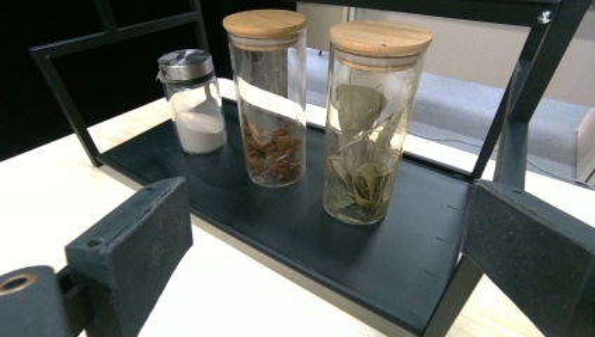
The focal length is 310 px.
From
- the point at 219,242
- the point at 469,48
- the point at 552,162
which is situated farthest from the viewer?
the point at 552,162

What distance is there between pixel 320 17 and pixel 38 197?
5.294ft

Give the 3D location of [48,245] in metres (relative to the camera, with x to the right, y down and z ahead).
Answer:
(-0.223, 0.068, 0.271)

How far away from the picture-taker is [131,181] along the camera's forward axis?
337mm

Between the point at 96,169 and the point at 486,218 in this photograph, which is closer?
the point at 486,218

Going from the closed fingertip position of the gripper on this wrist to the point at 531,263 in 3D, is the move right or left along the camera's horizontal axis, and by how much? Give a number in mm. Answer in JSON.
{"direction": "right", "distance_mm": 46}

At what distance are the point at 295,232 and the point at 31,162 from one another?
34.6 centimetres

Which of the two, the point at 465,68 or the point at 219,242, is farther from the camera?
the point at 465,68

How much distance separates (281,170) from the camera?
30.7 cm

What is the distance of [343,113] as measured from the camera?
219 mm

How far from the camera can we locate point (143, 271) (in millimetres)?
69

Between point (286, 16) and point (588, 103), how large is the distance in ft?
4.777

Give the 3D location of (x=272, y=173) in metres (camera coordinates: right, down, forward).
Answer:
(-0.024, 0.005, 0.309)

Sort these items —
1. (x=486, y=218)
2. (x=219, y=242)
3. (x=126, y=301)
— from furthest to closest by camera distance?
(x=219, y=242) > (x=486, y=218) > (x=126, y=301)

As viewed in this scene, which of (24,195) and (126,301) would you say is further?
(24,195)

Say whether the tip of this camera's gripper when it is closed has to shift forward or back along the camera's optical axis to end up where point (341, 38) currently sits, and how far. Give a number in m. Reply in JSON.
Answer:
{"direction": "forward", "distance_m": 0.080}

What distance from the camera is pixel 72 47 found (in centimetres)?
30.0

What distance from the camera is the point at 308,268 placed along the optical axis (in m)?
0.235

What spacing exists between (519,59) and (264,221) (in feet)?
0.837

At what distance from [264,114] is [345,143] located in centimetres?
8.2

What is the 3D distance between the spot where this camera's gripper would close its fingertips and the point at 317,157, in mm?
249

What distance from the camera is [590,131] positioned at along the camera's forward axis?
142.7 cm

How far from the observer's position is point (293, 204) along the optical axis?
0.984ft

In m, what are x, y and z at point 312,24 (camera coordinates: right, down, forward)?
(0.084, -0.802, 1.692)

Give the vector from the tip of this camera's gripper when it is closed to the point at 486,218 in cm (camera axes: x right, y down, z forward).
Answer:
(4.4, 0.7, -2.7)

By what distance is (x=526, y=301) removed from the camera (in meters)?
0.072

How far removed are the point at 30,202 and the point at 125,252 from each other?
0.350 metres
